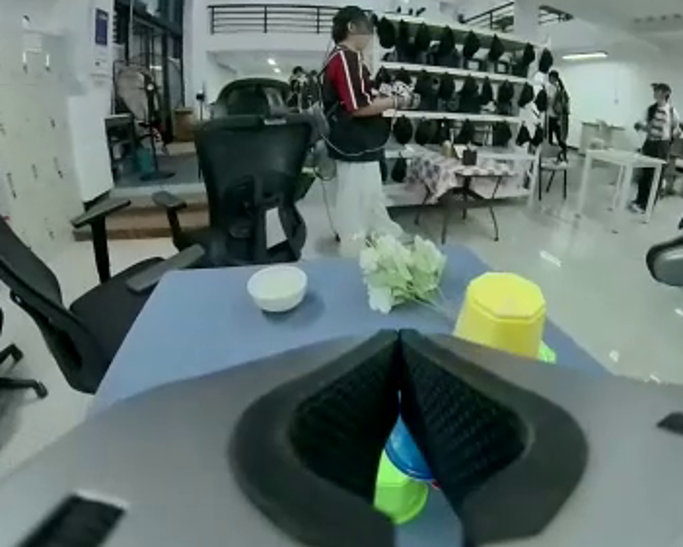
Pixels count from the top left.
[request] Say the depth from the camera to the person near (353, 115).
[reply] The depth of the person near (353, 115) is 1.47 metres.
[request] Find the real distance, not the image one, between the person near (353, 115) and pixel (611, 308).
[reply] The person near (353, 115) and pixel (611, 308) sit about 1.96 metres from each other.
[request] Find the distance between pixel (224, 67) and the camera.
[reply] The range from the camera to pixel (224, 67) is 5.19 metres.
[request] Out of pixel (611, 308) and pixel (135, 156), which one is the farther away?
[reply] Of pixel (611, 308) and pixel (135, 156), the one sitting further away is pixel (135, 156).
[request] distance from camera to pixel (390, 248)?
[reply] From where the picture was taken, pixel (390, 248) is about 0.51 metres away.
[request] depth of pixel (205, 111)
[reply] The range from the camera to pixel (205, 111) is 5.19 metres.
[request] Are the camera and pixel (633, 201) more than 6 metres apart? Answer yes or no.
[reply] No
